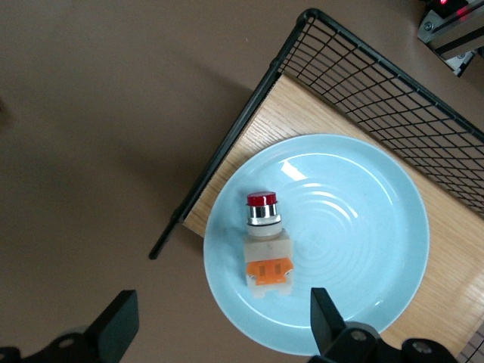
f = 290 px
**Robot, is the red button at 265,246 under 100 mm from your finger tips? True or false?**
true

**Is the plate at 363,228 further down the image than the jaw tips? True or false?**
false

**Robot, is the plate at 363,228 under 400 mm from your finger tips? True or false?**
true

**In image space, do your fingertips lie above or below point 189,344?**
above

